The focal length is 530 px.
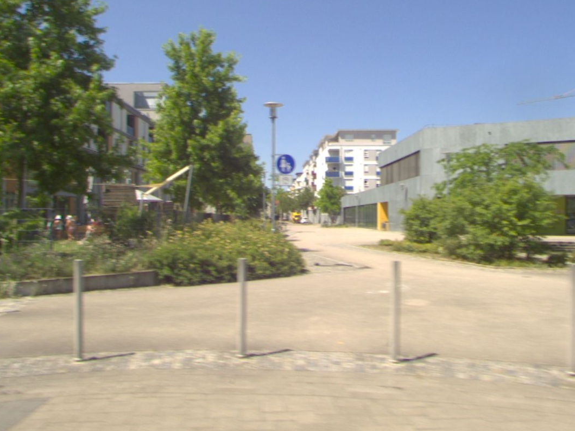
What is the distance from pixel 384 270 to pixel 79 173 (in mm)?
7972

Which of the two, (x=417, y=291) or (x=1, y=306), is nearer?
(x=1, y=306)

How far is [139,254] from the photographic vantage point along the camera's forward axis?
36.7ft

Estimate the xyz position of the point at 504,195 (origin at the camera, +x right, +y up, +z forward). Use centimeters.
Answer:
(647, 57, 1573)

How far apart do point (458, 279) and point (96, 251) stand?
770 cm

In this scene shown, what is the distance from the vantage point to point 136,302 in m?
8.20

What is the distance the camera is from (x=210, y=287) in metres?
10.1

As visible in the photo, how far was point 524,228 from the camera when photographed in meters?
15.5

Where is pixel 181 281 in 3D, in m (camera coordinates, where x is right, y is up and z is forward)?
(-2.24, -1.34, 11.33)

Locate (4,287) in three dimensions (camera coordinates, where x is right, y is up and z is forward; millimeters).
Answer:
(-4750, -1158, 9063)

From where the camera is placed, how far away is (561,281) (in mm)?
11369

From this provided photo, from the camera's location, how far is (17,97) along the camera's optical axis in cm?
1369

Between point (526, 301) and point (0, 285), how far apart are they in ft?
28.5

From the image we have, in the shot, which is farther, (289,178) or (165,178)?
(165,178)

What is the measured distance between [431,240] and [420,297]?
15132mm

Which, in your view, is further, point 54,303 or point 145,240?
point 145,240

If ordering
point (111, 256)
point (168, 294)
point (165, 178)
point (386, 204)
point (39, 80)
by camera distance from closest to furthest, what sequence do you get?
point (168, 294)
point (111, 256)
point (39, 80)
point (165, 178)
point (386, 204)

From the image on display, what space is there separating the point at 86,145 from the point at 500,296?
9590 mm

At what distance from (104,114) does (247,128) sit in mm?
21160

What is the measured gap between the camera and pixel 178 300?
27.8 feet

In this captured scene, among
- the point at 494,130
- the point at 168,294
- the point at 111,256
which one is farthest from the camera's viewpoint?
the point at 494,130

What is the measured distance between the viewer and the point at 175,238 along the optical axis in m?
12.7

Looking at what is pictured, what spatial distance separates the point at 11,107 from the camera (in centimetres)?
1267
